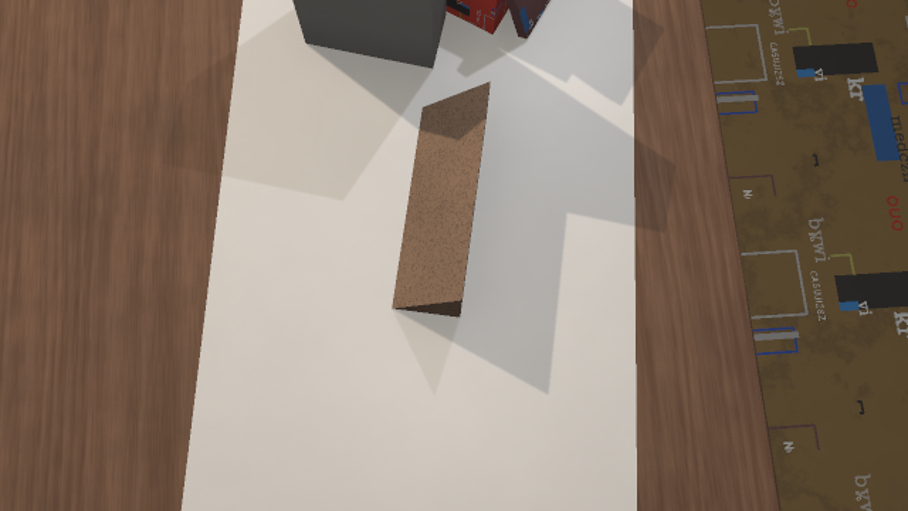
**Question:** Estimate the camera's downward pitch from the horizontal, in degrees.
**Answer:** roughly 75°

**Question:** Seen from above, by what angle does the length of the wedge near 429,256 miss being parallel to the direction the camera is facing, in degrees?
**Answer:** roughly 5°

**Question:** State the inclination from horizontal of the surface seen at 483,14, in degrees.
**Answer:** roughly 90°

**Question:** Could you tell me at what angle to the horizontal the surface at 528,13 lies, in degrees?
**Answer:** roughly 72°

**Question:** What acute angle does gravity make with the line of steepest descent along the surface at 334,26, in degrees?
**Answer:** roughly 0°

